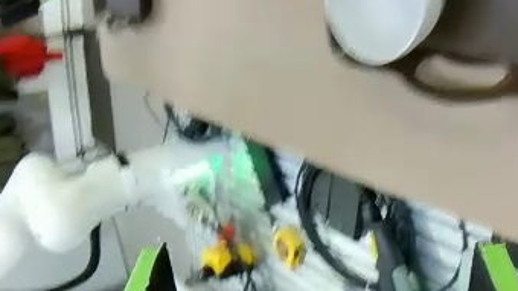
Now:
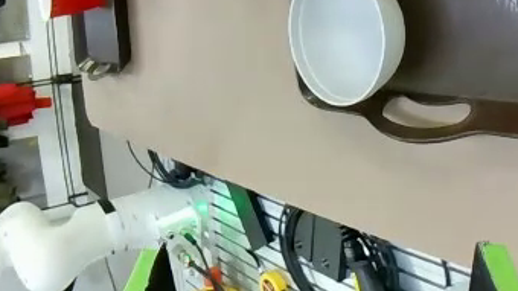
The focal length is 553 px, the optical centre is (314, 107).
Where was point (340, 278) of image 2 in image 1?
[356, 237]
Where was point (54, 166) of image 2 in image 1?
[63, 120]
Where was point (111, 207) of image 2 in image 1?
[125, 162]
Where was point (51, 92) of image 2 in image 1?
[62, 45]
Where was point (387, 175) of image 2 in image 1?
[416, 135]
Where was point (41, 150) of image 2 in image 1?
[51, 104]
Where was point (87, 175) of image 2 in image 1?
[96, 129]
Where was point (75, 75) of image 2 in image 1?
[88, 28]
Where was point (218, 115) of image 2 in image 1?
[242, 69]
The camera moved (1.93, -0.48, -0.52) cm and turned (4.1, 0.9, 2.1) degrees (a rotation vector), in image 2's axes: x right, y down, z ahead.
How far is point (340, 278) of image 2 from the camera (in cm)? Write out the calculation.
Match in image 1: (356, 237)
Lens distortion: small
Without the rotation = (356, 237) rotated by (-4.1, -0.9, -2.1) degrees = (354, 278)
Disparity in x = 354 − 340 = 14 px
Pixels from centre = 354 − 314 = 40 px
Depth = (focal length × move right − pixels from centre × move ahead) ÷ disparity = (553 × 1.93 − 40 × (-0.52)) ÷ 14 = (1067.29 − (-20.8)) ÷ 14 = 1088.09 ÷ 14 = 77.7 cm
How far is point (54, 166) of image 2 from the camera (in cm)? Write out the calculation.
Match in image 1: (63, 120)
Lens distortion: too large to triangulate
Depth ≈ 421.9 cm
